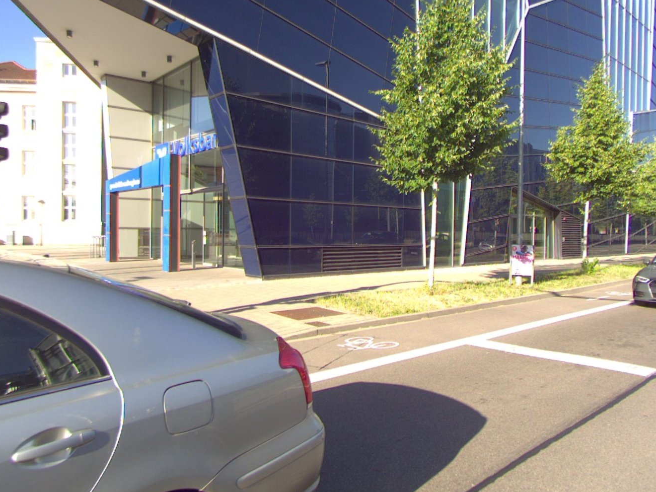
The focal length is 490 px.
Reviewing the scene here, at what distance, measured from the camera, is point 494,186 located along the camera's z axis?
897 inches

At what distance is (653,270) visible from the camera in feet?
38.5

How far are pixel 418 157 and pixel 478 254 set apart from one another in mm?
11494

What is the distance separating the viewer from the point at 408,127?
428 inches

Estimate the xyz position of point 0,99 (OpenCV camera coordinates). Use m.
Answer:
(-3.96, -1.71, 5.66)

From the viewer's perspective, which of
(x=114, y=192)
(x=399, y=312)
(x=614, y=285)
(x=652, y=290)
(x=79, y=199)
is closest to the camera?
(x=399, y=312)

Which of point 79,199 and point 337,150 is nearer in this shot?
point 337,150

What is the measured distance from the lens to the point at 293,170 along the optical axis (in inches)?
578

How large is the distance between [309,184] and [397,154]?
4.12m

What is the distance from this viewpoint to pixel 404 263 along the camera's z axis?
60.6ft

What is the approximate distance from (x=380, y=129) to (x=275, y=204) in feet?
12.2

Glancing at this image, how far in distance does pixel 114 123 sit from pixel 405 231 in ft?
46.0

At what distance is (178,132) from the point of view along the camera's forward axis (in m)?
24.2

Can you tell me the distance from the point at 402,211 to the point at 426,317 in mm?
9193

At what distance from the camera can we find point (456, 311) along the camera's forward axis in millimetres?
10535

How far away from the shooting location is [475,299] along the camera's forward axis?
11520 mm

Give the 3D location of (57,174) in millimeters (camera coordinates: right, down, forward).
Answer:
(-20952, -5330, 36632)

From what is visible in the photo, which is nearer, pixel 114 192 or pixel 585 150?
pixel 585 150

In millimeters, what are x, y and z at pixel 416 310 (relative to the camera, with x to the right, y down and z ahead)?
(1712, 1211, 9792)

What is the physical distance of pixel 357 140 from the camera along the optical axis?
16.6 meters

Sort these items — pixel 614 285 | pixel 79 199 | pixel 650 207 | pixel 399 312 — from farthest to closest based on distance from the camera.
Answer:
1. pixel 79 199
2. pixel 650 207
3. pixel 614 285
4. pixel 399 312

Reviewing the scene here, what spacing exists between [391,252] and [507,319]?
8.55m

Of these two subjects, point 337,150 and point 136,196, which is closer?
point 337,150
